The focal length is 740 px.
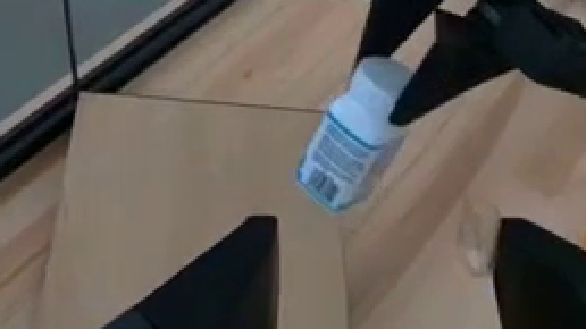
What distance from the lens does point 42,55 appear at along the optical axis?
167.9cm

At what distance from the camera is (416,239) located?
1.920 ft

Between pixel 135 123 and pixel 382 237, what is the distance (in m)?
0.21

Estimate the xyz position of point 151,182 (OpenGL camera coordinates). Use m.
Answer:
(-0.099, -0.012, -0.525)

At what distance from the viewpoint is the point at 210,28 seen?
668 millimetres

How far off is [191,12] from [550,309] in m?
0.61

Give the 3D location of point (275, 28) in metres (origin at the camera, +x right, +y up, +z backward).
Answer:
(-0.015, 0.127, -0.680)

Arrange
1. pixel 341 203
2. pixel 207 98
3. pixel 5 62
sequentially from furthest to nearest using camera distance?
pixel 5 62 > pixel 207 98 > pixel 341 203

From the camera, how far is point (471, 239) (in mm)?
593

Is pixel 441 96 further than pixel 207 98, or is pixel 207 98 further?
pixel 207 98

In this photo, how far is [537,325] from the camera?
0.09 m

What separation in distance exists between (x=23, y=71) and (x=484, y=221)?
4.307ft

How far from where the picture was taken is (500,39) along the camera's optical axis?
303 millimetres

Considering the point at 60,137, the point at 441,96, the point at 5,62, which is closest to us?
the point at 441,96

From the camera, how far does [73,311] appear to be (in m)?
0.47

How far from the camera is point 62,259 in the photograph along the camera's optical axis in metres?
0.49

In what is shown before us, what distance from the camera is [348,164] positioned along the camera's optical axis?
42.0 cm

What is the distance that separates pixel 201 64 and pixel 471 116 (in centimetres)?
24.6

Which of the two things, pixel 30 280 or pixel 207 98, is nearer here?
pixel 30 280

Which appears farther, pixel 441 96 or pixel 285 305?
pixel 285 305

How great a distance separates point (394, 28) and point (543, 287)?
323 millimetres

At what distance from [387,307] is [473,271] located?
80 millimetres

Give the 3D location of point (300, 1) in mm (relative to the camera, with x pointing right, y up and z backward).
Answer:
(9, 158, -704)
